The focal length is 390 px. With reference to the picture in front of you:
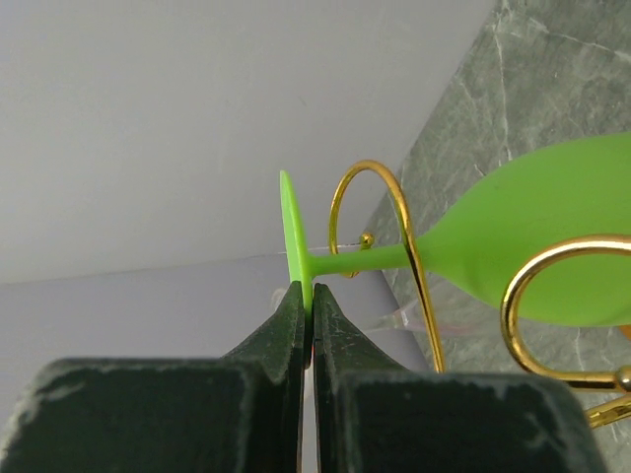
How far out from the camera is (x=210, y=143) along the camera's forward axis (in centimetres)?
49.7

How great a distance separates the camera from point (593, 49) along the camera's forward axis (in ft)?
1.219

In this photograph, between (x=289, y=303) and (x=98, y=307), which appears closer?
(x=289, y=303)

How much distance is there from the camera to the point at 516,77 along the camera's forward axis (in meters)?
0.447

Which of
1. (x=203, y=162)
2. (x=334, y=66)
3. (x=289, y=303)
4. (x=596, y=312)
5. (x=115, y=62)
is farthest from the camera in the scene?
(x=203, y=162)

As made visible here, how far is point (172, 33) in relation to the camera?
1.246ft

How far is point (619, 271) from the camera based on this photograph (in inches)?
5.12

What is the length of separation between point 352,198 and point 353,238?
5.05 inches

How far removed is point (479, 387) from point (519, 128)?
495 millimetres

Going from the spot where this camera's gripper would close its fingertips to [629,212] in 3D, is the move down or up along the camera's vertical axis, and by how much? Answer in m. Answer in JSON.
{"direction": "up", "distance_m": 0.028}

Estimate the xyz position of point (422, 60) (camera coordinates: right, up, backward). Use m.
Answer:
(0.141, 0.233, -0.501)

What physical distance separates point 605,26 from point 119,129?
1.675 feet

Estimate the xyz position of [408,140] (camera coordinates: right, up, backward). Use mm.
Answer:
(150, 157, -612)

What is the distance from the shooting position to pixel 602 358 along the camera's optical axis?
1.259ft

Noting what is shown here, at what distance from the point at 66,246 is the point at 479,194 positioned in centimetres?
57.3

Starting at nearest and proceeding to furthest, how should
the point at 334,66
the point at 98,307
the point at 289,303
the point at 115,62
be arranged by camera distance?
the point at 289,303
the point at 115,62
the point at 334,66
the point at 98,307

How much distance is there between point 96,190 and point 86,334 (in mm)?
209

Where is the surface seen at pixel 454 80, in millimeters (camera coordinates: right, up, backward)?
(194, 220, -532)

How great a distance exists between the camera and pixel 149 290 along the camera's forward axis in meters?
0.611

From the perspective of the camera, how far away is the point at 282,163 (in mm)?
564

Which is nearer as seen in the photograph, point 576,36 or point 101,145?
point 576,36

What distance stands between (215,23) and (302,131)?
18.1 centimetres

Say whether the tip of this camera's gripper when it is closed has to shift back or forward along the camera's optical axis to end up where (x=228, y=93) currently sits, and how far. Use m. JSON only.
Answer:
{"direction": "forward", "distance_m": 0.301}

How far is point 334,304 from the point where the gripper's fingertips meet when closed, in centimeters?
3.4

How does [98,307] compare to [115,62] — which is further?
[98,307]

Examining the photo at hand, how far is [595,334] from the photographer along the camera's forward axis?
15.30 inches

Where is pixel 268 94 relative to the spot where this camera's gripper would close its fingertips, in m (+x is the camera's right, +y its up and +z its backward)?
(-0.057, 0.195, -0.319)
